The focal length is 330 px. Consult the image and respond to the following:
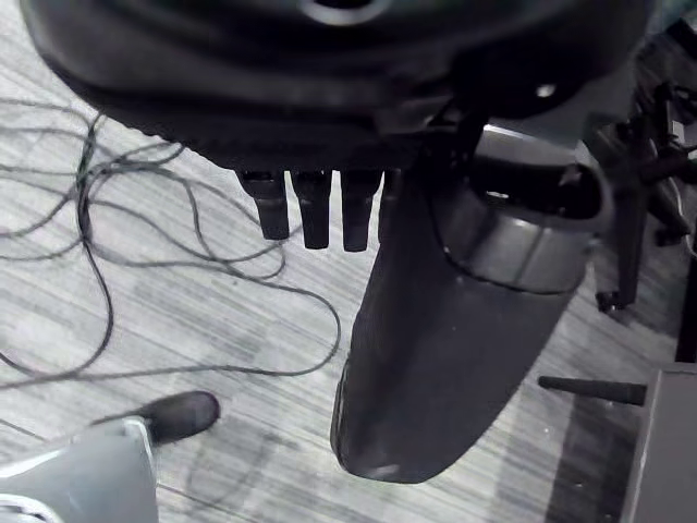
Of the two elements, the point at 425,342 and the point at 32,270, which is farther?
the point at 32,270

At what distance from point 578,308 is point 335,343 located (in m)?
0.651

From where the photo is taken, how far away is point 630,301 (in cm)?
85.4

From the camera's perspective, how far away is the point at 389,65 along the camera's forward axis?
0.043 m

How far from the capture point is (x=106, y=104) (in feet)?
0.163

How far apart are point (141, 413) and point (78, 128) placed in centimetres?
49.4

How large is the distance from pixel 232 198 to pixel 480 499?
0.798m

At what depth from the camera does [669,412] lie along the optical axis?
1.750 ft

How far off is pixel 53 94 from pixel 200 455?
2.191ft

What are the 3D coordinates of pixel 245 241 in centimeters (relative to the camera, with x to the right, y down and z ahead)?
(-22.6, -6.3, 62.8)

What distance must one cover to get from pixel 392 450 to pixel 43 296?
686mm

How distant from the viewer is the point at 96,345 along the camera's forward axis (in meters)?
0.540

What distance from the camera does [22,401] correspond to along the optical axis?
0.506 meters

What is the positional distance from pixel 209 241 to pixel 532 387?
0.771 metres

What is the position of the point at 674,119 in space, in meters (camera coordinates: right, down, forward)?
(0.762, -0.382, 0.817)

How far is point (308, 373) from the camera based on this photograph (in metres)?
0.630

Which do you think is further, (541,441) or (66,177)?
(541,441)

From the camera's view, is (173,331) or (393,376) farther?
(173,331)

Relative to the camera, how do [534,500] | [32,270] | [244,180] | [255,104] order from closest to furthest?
1. [255,104]
2. [244,180]
3. [32,270]
4. [534,500]

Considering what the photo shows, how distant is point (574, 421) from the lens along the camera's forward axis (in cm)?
81.2

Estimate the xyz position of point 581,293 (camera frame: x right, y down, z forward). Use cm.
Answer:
(56.7, 5.0, 88.0)

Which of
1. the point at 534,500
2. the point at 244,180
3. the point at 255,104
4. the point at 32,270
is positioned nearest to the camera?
the point at 255,104

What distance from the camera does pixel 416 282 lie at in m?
0.059
